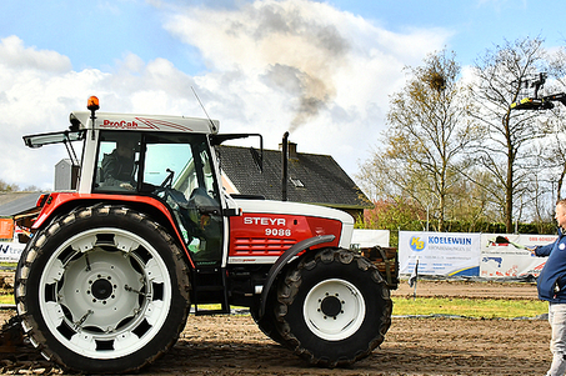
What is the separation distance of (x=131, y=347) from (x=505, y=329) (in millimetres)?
6745

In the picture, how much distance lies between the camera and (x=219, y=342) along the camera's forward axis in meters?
8.26

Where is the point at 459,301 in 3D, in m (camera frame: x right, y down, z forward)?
(4.26, 2.76, 15.97)

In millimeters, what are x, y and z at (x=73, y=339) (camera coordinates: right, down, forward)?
(-1979, 1427, 5986)

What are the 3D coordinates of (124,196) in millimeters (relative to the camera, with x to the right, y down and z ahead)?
(-1566, 87, 6300)

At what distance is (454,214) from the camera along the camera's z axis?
3660 cm

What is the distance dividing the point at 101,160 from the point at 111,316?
5.07 ft

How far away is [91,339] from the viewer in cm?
604

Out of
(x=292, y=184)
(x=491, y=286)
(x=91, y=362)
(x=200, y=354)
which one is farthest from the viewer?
(x=292, y=184)

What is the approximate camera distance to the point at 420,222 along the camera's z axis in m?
32.1

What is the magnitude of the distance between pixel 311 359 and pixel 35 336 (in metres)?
2.68

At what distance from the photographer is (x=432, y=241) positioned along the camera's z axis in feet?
73.7

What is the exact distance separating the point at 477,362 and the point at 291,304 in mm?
2508

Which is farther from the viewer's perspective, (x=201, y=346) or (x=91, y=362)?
(x=201, y=346)

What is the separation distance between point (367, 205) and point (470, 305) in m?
24.5

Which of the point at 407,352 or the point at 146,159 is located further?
the point at 407,352

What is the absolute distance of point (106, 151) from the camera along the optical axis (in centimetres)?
640

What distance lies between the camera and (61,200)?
6227 millimetres

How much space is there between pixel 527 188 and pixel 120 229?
28977mm

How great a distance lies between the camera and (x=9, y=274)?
19.9 meters

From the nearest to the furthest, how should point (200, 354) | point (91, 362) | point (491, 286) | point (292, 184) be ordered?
1. point (91, 362)
2. point (200, 354)
3. point (491, 286)
4. point (292, 184)

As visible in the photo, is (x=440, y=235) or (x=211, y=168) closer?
(x=211, y=168)

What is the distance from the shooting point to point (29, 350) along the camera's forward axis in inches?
261
